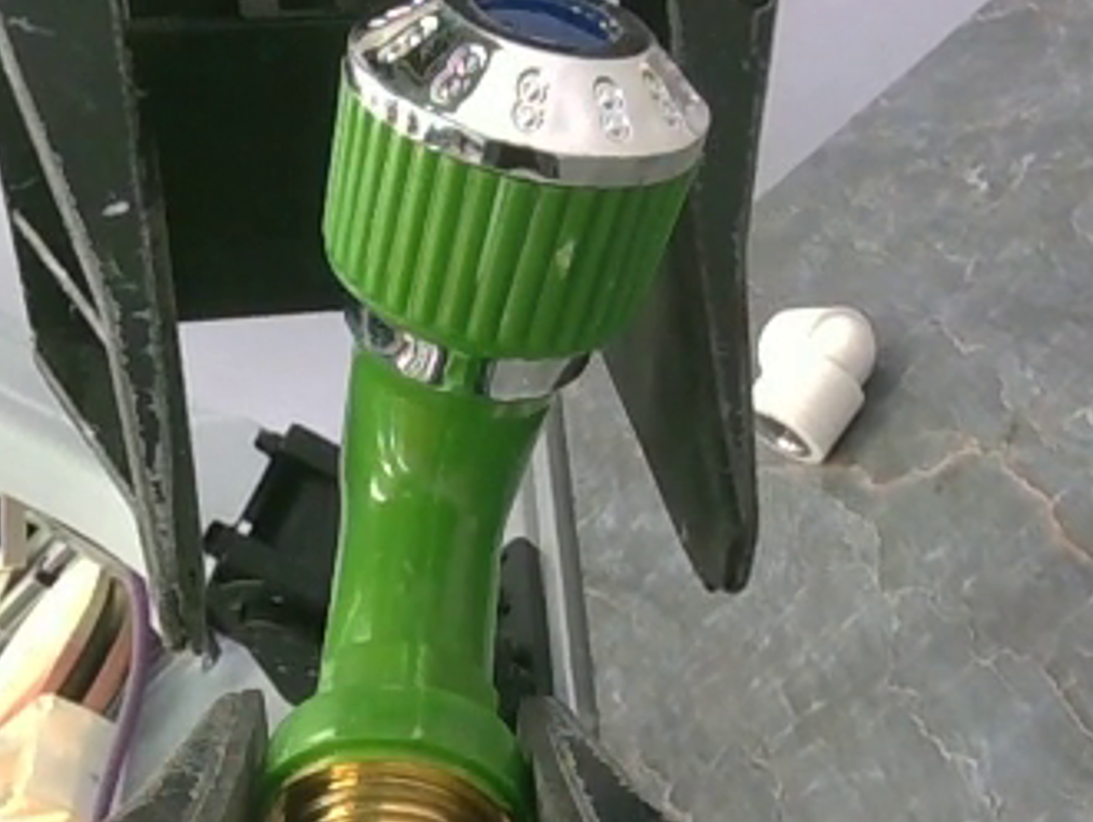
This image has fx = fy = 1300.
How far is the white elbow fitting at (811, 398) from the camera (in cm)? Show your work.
Real span ≈ 5.9 cm
Edge pixels: (805, 458), (822, 310)
Apparent span = √((822 - 805)² + (458 - 310)²) = 149 px
Distance = focal length · real span / apparent span = 1300 · 5.9 / 149 = 51.5 cm
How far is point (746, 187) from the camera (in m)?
0.170
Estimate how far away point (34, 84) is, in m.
0.155
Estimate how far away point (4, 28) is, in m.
0.154
